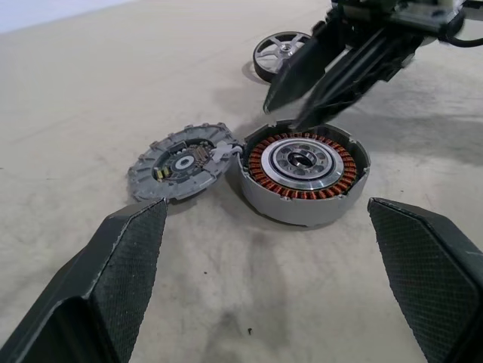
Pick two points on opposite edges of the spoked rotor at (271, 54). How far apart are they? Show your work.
Actual size ≈ 6.0 cm
Endpoints: (256, 71), (291, 32)
Apparent size = sqrt((291 - 256)^2 + (71 - 32)^2) = 52 px
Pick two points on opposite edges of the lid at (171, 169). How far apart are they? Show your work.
Actual size ≈ 8.7 cm
Endpoints: (130, 190), (234, 138)
Apparent size = sqrt((234 - 130)^2 + (190 - 138)^2) = 116 px
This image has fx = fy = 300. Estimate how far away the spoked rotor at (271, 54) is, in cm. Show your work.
Depth = focal length * actual size / apparent size = 300 * 6.0 / 52 = 34.6 cm
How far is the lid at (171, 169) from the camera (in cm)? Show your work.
Depth = focal length * actual size / apparent size = 300 * 8.7 / 116 = 22.5 cm
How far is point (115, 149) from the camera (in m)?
0.27
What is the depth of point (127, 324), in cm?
6.8
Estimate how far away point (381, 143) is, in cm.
25.8
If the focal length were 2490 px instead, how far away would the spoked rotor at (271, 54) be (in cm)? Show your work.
Depth = focal length * actual size / apparent size = 2490 * 6.0 / 52 = 287.3 cm
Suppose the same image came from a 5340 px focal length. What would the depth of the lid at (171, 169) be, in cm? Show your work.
Depth = focal length * actual size / apparent size = 5340 * 8.7 / 116 = 400.5 cm
